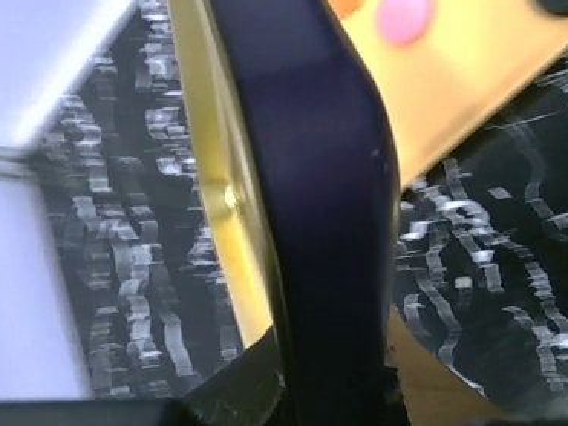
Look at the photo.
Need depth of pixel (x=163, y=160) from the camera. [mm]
Approximately 584 mm
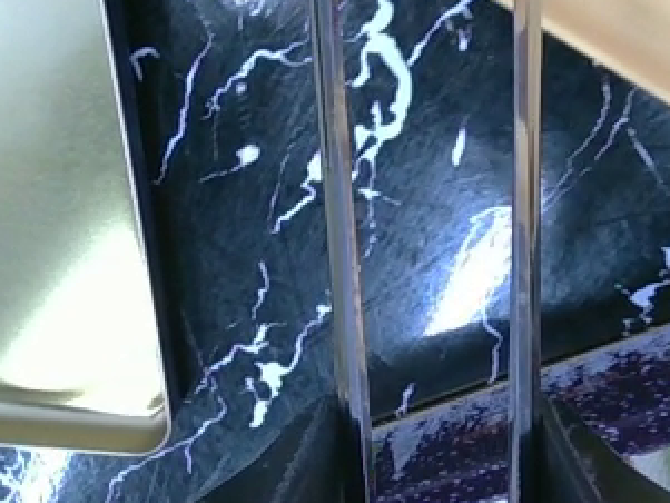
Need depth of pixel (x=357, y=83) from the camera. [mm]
Approximately 236 mm
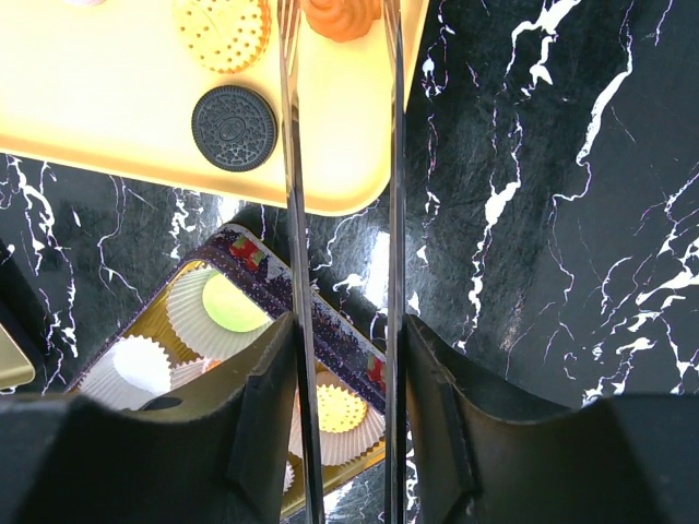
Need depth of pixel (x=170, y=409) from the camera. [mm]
Approximately 68 mm
